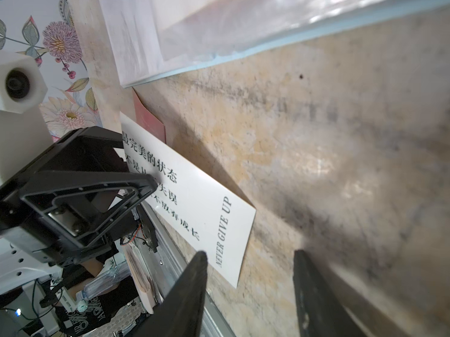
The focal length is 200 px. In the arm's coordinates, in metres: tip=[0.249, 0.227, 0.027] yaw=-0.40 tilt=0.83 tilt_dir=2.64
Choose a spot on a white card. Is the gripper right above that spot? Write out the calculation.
White card: pixel (196, 205)
Where the gripper would land: (278, 242)
Offset right in the image ~ -0.070 m
Offset up in the image ~ -0.011 m (measured in the arm's xy plane; from this camera angle, the point appears above the landing spot)
Image right, in the arm's axes = (cos(yaw), sin(yaw)) = (cos(-0.40), sin(-0.40)) = (0.921, -0.389)
Image up, in the arm's axes = (-sin(yaw), cos(yaw)) = (0.389, 0.921)
Move = offset right * image right + offset up * image up = -0.070 * (0.921, -0.389) + (-0.011) * (0.389, 0.921) = (-0.069, 0.017) m
New position = tip + move = (0.249, 0.227) + (-0.069, 0.017) = (0.180, 0.244) m
Length of the move = sqrt((-0.069)**2 + 0.017**2) = 0.071 m
Lined up (within 0.02 m)? 0.071 >= 0.02, so no
